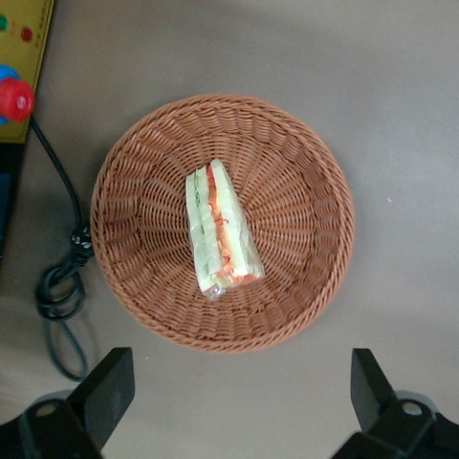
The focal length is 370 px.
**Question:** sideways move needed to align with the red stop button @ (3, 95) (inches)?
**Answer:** left by 9.7 in

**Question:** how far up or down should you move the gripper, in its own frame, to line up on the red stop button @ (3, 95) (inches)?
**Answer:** up by 6.0 in

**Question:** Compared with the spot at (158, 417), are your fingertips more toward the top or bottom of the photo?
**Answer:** top

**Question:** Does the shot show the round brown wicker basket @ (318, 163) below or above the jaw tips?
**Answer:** above

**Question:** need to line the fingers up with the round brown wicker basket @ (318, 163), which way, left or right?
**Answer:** right

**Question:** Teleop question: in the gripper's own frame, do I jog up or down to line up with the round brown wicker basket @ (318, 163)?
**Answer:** up

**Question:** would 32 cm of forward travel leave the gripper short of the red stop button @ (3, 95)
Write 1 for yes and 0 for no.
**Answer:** 0

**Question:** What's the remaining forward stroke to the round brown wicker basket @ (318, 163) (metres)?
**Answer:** approximately 0.244 m

